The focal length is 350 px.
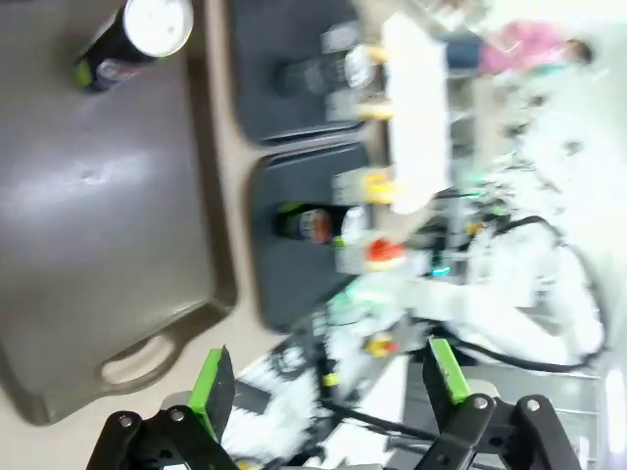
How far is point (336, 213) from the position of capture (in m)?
0.430

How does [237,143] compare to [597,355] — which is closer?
[237,143]

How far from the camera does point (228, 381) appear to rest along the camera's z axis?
0.401 ft

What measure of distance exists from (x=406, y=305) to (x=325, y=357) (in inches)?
11.19

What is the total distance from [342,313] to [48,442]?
0.842 meters

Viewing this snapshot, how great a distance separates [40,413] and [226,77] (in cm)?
40.5

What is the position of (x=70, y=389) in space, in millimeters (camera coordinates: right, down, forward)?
(-236, 128, 257)

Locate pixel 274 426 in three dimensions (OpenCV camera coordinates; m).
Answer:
(-0.114, 0.427, 0.798)

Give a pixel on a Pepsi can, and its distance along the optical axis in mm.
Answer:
[132, 40], 165 mm

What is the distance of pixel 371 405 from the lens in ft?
4.019

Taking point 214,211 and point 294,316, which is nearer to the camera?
point 214,211

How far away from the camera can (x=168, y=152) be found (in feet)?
1.071

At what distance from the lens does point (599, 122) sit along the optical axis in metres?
2.817

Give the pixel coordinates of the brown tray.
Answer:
(99,216)

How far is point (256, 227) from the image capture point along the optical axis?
0.452 m

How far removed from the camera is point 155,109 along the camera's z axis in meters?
0.302

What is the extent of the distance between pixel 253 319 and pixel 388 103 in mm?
474

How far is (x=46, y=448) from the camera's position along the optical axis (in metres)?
0.229

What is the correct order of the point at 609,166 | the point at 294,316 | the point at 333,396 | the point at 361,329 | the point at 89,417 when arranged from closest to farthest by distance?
the point at 89,417, the point at 294,316, the point at 333,396, the point at 361,329, the point at 609,166
